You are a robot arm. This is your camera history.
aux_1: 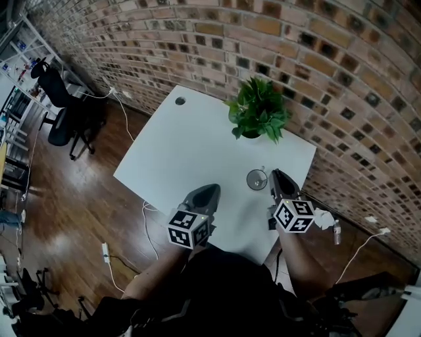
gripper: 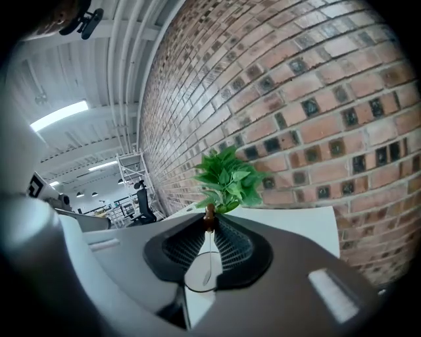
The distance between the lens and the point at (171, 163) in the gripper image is 88 centimetres.
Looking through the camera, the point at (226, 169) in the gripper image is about 30 centimetres away.
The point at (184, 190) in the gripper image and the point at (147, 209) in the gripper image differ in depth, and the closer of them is the point at (184, 190) in the gripper image.
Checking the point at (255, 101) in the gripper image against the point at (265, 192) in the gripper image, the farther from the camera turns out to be the point at (265, 192) in the gripper image.
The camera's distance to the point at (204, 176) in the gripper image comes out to 30 centimetres.
